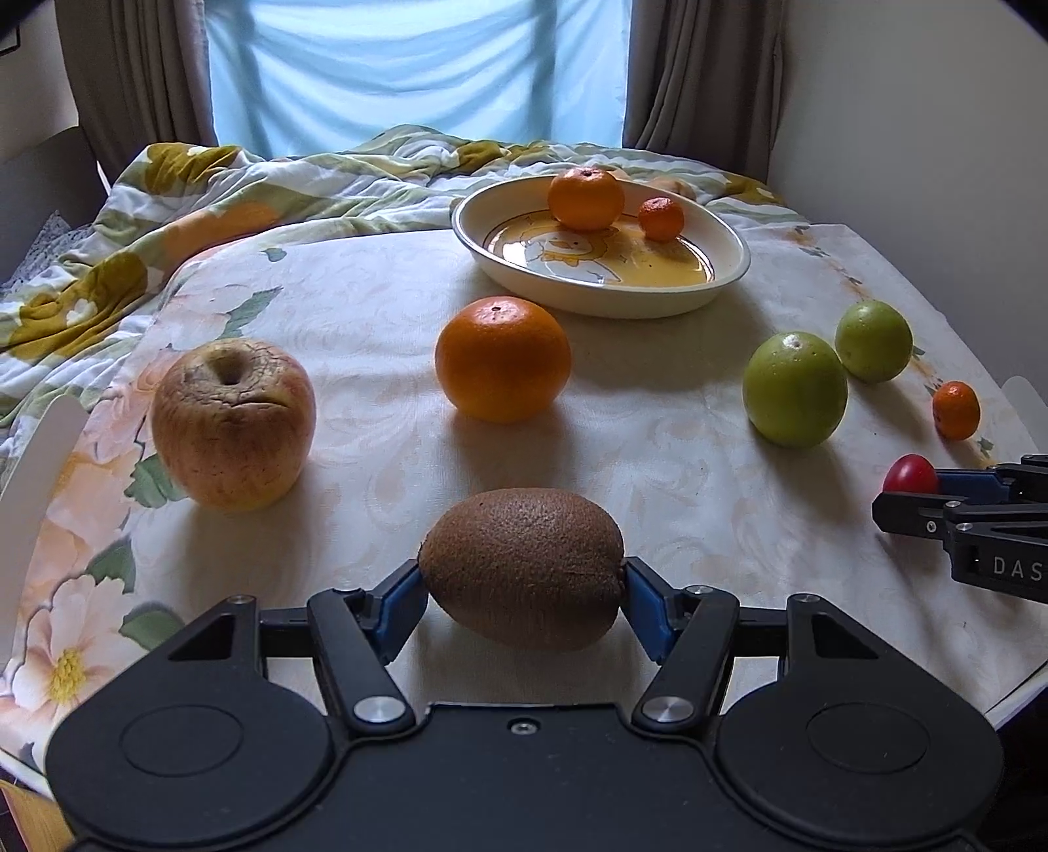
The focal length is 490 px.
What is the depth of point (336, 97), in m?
1.10
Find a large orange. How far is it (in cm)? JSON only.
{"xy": [503, 358], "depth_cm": 18.7}
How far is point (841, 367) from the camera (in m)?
0.19
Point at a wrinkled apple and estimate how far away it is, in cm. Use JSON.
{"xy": [233, 423], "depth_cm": 14.2}
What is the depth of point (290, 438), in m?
0.16
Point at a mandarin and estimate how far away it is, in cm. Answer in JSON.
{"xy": [585, 198], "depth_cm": 30.7}
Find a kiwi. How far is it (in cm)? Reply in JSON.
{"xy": [523, 567], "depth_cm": 11.9}
